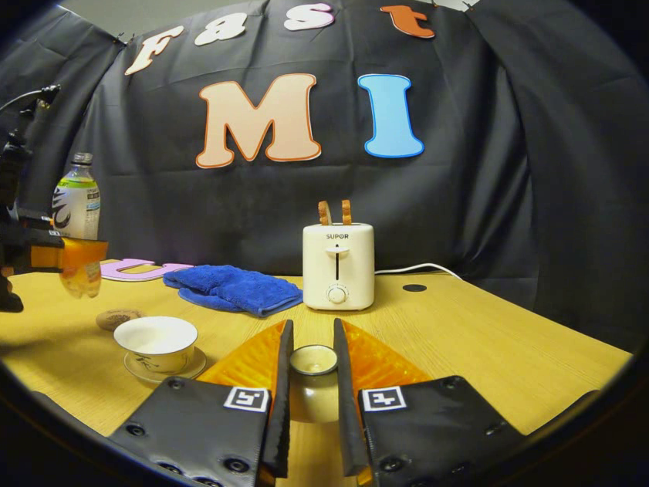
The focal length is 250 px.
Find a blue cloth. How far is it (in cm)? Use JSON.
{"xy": [221, 287], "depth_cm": 48.9}
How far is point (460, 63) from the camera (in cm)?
62.6
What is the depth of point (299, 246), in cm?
74.3
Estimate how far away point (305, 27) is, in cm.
69.3
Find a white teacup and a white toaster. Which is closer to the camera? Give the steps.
White teacup: at (159, 337), depth ≈ 20.5 cm
White toaster: at (337, 245), depth ≈ 42.4 cm
Depths: 20.5 < 42.4
Closer to the camera: white teacup
